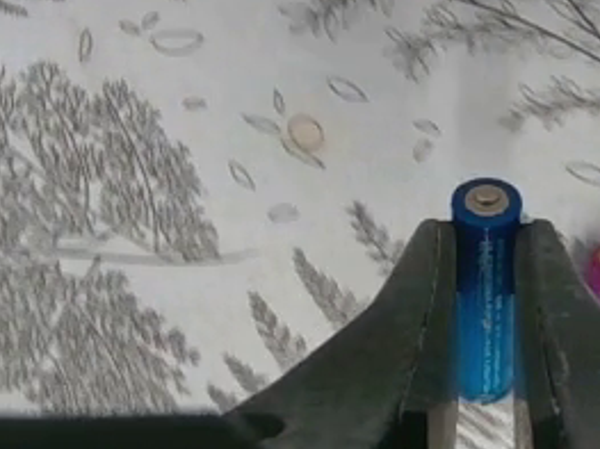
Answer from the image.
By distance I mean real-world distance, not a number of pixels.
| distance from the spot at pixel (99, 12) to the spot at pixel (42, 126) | 3.3 cm. |
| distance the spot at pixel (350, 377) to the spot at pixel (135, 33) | 13.6 cm. |
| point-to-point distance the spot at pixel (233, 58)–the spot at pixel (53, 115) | 4.6 cm. |
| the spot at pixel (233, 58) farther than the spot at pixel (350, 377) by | 11.5 cm. |
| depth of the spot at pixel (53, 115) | 22.7 cm. |
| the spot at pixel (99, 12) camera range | 20.9 cm. |
